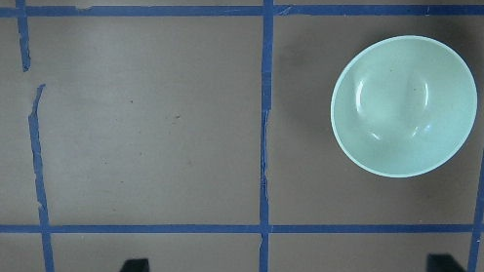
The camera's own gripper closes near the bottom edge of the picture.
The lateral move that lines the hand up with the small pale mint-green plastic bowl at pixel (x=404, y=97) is 5.6 inches to the right.
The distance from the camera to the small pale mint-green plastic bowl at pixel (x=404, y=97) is 18.2 inches.
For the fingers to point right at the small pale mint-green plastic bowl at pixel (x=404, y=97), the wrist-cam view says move up.
